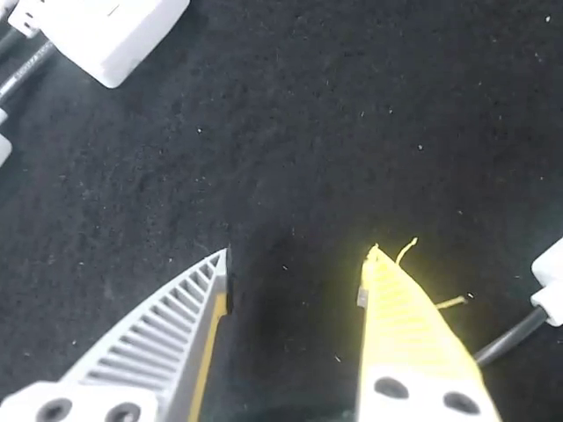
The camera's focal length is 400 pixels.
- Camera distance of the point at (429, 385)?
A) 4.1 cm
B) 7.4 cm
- B
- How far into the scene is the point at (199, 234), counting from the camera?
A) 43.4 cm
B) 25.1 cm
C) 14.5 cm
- C
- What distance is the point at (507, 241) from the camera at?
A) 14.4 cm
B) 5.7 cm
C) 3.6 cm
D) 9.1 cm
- A
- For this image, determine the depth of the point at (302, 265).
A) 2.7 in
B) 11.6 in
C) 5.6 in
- C
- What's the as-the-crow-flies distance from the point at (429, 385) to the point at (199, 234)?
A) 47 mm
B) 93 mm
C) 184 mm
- B
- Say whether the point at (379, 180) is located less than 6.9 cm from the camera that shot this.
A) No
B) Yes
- A
